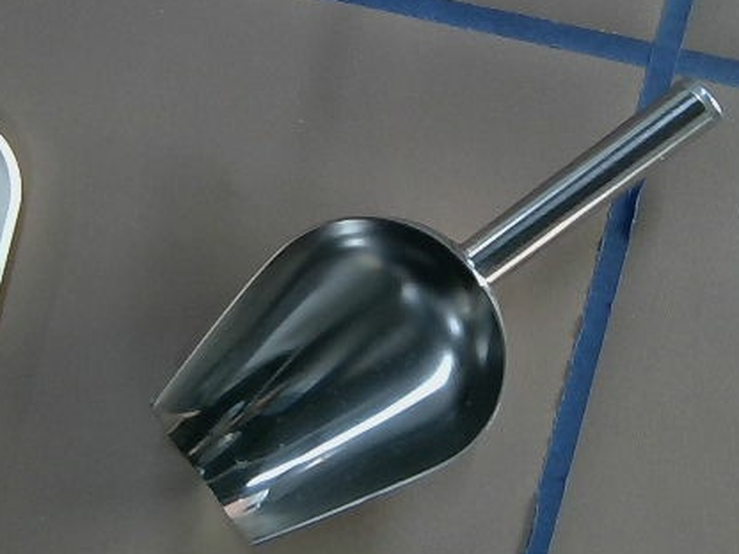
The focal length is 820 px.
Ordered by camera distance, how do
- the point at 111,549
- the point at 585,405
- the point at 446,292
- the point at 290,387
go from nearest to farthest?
the point at 446,292, the point at 290,387, the point at 585,405, the point at 111,549

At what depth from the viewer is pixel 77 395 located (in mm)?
352

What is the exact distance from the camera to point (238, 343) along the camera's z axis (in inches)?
12.30

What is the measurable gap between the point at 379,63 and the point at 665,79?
0.367 ft

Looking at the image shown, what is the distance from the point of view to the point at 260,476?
0.33 meters

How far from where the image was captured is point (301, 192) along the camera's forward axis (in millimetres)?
337

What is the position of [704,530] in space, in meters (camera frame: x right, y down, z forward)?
(0.130, 0.098, 0.333)

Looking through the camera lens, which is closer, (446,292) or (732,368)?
(446,292)

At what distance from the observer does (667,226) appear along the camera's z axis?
1.064 feet

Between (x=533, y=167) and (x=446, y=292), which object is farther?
(x=533, y=167)

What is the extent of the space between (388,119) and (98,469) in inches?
7.59

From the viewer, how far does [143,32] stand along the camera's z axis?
337 millimetres

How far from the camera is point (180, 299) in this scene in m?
0.34

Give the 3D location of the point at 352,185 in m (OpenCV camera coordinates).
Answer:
(-0.007, -0.037, 0.334)

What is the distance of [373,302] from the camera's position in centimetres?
29.8

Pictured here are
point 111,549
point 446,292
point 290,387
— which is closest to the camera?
point 446,292

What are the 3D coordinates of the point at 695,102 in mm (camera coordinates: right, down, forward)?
(104, -56, 264)

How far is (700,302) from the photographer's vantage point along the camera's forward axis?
0.33 metres

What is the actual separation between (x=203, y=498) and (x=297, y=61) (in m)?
0.19

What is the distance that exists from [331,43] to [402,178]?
0.06 metres

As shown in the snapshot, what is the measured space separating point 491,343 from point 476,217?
2.39 inches

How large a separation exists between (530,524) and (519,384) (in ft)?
0.18

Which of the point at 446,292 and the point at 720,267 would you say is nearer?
the point at 446,292
